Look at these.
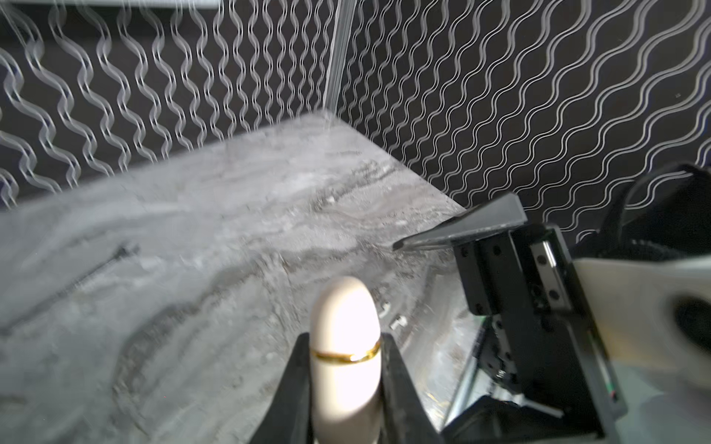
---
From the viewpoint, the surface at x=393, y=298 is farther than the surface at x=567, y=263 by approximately 0.32 m.
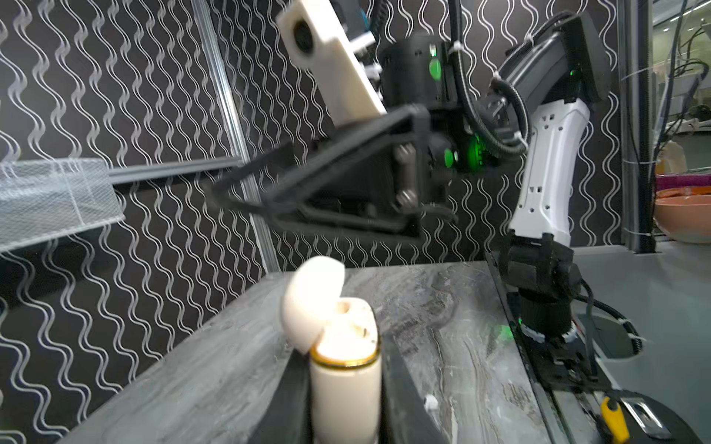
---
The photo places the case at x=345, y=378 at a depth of 0.06 m.
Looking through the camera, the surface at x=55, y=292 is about 0.46 m away.
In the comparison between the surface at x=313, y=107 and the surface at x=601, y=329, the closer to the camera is the surface at x=601, y=329.
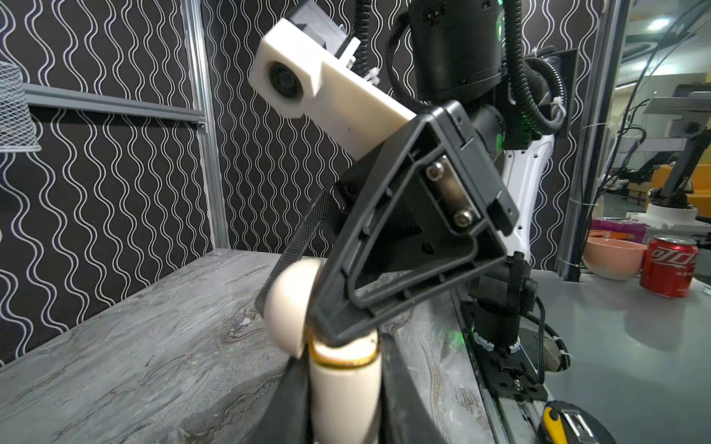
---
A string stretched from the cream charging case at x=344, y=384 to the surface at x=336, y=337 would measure 0.01 m.
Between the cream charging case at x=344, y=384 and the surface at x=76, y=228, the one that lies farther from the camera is the surface at x=76, y=228.
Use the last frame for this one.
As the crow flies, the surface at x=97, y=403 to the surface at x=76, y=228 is 0.35 m.
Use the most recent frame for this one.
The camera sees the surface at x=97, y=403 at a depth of 0.32 m.
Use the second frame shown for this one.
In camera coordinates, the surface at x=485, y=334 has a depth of 0.41 m.
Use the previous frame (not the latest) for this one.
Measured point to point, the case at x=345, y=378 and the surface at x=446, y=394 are 0.03 m apart.
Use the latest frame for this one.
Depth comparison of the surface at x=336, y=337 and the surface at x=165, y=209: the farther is the surface at x=165, y=209.
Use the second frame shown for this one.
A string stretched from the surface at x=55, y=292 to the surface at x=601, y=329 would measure 0.92 m.
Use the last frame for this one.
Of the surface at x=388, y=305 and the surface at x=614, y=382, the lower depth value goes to the surface at x=388, y=305.
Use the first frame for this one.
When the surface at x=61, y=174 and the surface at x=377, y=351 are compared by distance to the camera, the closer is the surface at x=377, y=351.
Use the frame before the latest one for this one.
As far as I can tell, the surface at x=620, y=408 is 0.24 m from the camera.
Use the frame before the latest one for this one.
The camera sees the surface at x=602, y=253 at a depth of 0.55 m.
